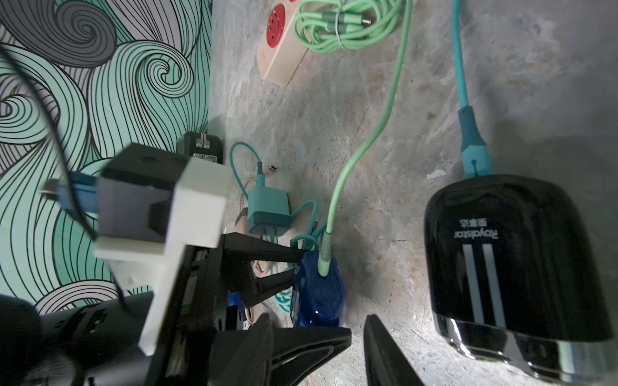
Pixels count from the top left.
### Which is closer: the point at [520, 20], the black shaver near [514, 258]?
black shaver near [514, 258]

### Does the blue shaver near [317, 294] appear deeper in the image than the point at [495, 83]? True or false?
True.

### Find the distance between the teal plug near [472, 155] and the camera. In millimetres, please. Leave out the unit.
105

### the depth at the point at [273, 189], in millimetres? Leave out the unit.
260

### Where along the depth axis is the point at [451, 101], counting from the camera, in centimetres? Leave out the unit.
12.9

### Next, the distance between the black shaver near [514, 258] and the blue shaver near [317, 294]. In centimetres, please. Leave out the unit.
9.9

